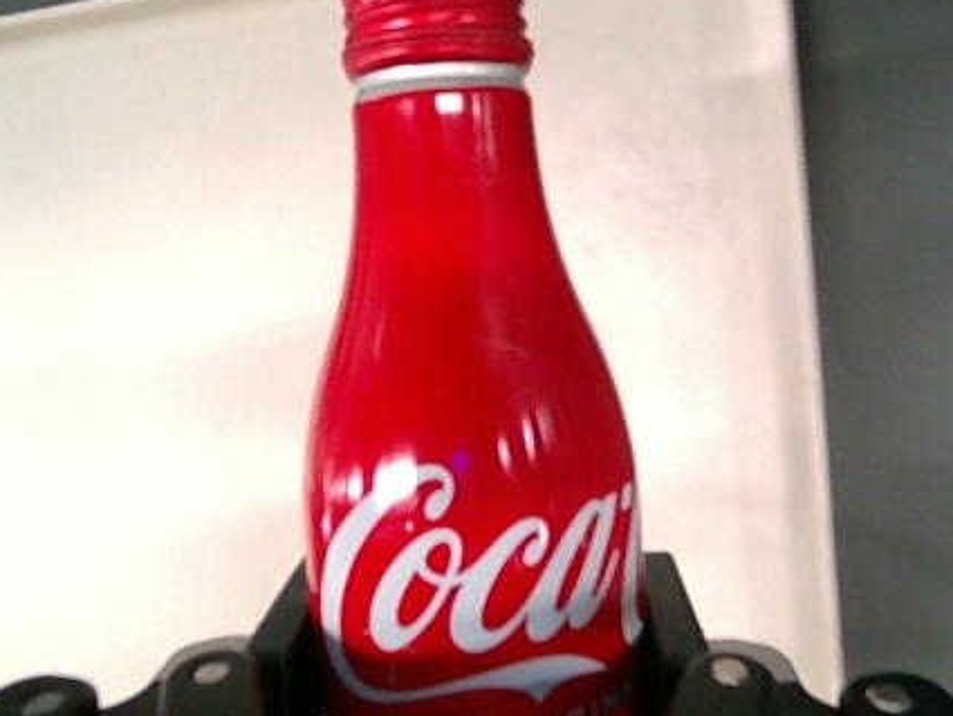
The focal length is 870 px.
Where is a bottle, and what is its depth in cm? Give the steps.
Location: (472, 497)
Edge pixels: (317, 397), (610, 379)
Span in the image = √((610 - 317)² + (397 - 379)²) = 294 px
Actual span ≈ 3.9 cm
Distance from the camera = focal length × actual span / span in the image = 870 × 3.9 / 294 = 11.5 cm
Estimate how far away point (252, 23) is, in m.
0.266
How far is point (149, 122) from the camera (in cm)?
27.7
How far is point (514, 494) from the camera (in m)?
0.106
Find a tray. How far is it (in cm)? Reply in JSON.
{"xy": [79, 209], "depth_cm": 28.6}
